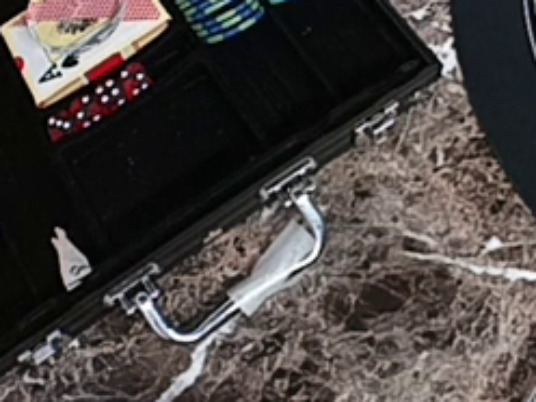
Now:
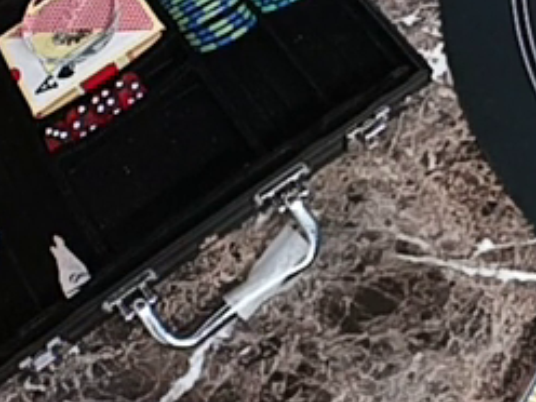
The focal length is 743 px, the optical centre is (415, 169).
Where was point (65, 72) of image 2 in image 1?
[70, 61]
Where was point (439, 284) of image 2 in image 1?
[446, 282]
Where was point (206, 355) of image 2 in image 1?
[208, 351]
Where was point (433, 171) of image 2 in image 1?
[441, 168]
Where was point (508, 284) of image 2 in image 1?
[516, 283]
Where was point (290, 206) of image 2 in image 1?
[296, 200]
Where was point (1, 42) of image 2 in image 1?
[4, 30]
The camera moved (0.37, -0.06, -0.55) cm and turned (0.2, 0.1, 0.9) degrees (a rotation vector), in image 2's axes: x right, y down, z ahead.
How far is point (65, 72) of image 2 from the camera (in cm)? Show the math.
Same point in image 1: (70, 61)
Lens distortion: too large to triangulate
Estimated depth ≈ 38.8 cm
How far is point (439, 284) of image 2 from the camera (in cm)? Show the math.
Same point in image 1: (446, 282)
Lens distortion: small
With the camera's turn undone = (446, 282) rotated by (-0.2, -0.1, -0.9) degrees = (447, 284)
Shift in x = 447 - 439 = 8 px, too small to triangulate
Estimated depth ≈ 38.5 cm
